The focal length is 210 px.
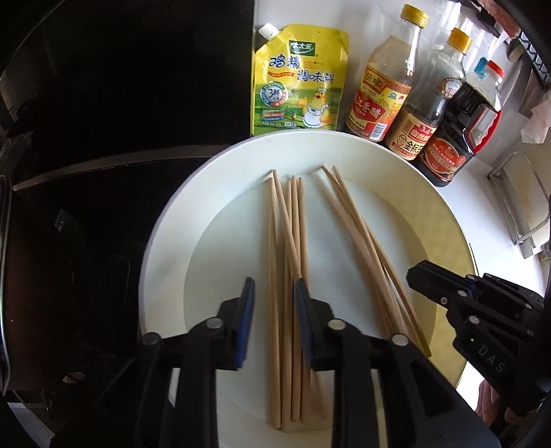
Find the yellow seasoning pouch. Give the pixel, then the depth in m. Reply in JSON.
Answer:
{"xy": [297, 80], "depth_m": 0.230}

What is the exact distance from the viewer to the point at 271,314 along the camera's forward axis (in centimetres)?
16.0

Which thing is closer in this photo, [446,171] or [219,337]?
[219,337]

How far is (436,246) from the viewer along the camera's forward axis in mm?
188

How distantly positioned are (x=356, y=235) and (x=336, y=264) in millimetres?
39

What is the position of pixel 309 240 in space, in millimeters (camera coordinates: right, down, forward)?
(33, 10, 196)

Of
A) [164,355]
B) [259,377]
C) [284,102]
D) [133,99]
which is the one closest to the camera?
[164,355]

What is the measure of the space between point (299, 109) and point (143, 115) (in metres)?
0.210

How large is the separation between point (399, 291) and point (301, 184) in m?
0.148

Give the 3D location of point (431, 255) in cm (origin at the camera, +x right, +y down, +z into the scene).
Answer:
(18.3, 2.9, 19.7)

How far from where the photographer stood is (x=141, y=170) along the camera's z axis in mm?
245

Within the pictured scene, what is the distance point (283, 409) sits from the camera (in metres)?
0.124

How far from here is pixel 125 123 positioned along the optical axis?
0.200 meters

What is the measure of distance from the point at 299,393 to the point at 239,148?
20.9 centimetres

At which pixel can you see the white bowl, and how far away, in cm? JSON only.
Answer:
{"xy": [165, 241], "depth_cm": 13.5}

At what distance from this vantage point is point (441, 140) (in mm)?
229

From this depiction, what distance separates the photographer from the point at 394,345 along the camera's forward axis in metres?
0.061

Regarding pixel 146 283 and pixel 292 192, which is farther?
pixel 292 192

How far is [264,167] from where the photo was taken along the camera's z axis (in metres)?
0.201
